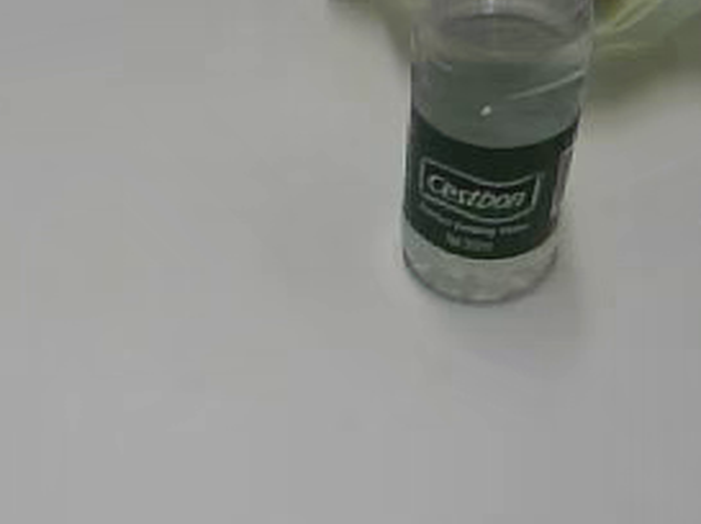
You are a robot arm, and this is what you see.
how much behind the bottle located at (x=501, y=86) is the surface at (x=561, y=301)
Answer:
about 70 millimeters
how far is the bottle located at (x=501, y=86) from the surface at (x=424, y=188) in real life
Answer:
about 56 millimeters
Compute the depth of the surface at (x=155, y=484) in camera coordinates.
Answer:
about 413 millimeters
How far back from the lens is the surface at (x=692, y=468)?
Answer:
about 426 millimeters
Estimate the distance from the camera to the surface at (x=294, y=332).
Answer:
about 464 millimeters
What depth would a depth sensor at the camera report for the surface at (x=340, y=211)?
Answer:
about 510 millimeters
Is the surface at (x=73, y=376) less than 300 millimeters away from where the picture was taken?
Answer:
no
